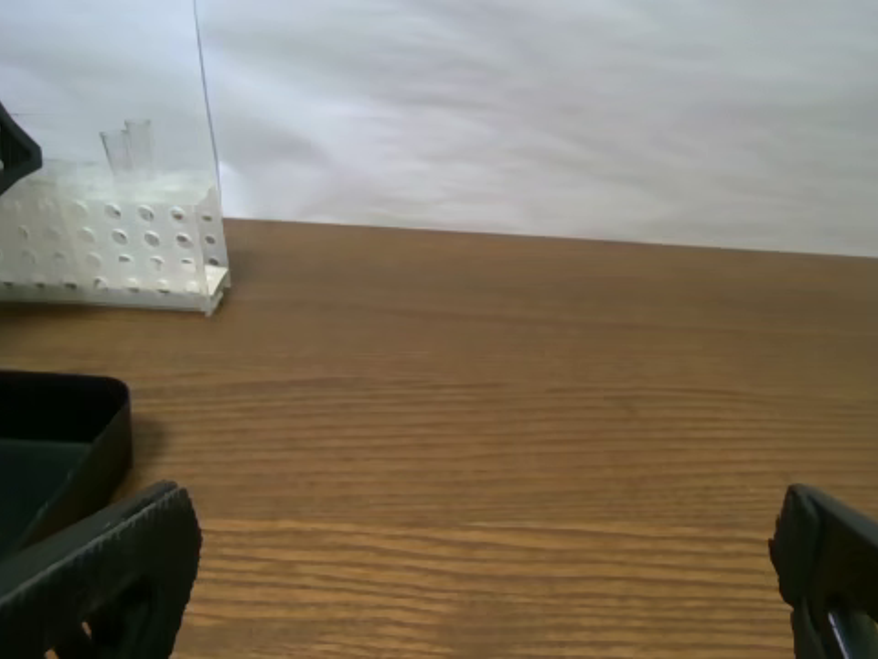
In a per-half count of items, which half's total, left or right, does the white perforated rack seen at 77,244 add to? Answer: left
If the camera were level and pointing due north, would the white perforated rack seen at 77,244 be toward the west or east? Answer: west
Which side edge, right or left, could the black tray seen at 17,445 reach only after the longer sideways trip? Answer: right
